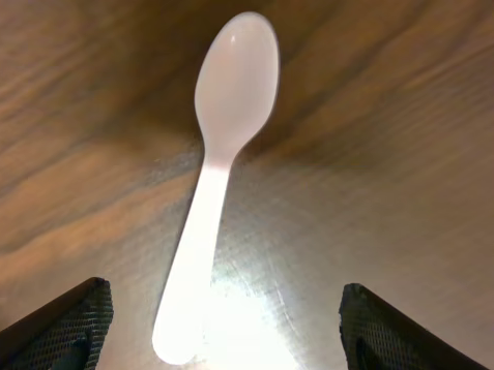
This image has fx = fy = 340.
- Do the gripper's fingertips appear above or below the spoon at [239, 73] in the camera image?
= below
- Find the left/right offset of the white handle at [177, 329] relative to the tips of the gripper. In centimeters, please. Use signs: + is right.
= -2.3
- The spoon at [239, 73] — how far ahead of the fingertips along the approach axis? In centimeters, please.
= 8.0
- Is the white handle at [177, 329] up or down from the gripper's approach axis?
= down
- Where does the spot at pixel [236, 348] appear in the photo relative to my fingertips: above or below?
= below
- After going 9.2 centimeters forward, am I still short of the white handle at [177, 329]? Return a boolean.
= false
